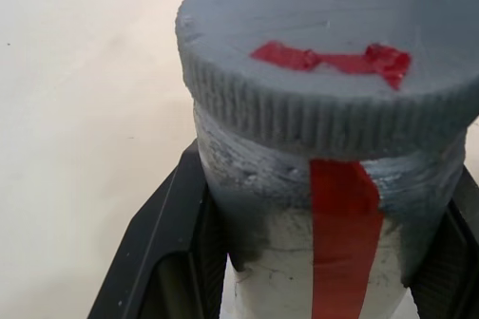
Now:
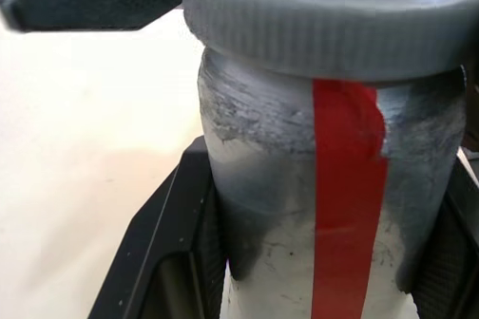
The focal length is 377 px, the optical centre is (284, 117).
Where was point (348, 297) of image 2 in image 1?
moved
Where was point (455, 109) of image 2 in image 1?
on the gripper
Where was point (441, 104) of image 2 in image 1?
on the gripper
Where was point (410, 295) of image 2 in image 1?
on the gripper
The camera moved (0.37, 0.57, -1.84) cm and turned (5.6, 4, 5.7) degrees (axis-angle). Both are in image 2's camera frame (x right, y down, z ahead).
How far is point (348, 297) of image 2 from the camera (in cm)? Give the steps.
Same point in image 1: it moved, so can't triangulate
Estimated depth ≈ 6.7 cm
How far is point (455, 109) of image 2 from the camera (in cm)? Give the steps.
Same point in image 1: it moves with the camera, so can't triangulate
Estimated depth ≈ 5.8 cm
